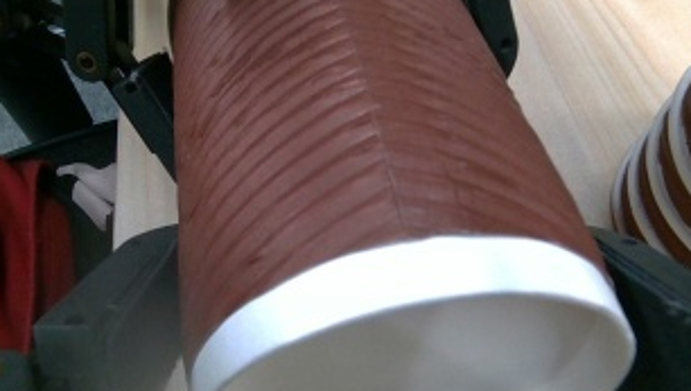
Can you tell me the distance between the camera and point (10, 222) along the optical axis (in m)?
0.25

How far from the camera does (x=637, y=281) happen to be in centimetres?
7.3

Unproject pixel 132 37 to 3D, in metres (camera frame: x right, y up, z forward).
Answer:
(-0.053, 0.039, 0.122)

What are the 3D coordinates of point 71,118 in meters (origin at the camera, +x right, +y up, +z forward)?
(-0.237, 0.066, 0.419)

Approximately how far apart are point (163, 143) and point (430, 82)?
84mm

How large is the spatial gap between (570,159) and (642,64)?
0.06m

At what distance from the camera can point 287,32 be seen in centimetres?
7.3

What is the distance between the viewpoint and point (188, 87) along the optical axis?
0.271ft

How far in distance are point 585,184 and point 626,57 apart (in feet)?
0.21

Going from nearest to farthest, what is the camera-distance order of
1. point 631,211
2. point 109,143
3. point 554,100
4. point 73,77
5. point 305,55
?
1. point 305,55
2. point 631,211
3. point 554,100
4. point 109,143
5. point 73,77

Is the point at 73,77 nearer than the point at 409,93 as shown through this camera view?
No

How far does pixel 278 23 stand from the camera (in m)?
0.07

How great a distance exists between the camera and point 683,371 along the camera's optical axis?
66 mm

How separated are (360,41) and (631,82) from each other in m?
0.18

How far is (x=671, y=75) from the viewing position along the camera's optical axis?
0.663ft

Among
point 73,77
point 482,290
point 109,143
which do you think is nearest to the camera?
point 482,290

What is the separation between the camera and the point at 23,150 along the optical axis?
0.39m

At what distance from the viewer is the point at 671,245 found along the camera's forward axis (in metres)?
0.15

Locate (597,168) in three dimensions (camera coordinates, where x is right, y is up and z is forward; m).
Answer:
(0.094, 0.010, 0.186)

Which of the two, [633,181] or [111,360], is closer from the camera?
[111,360]

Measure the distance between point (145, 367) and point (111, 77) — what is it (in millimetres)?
77

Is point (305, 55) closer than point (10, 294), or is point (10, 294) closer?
point (305, 55)

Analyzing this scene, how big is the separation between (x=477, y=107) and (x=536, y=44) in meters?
0.17
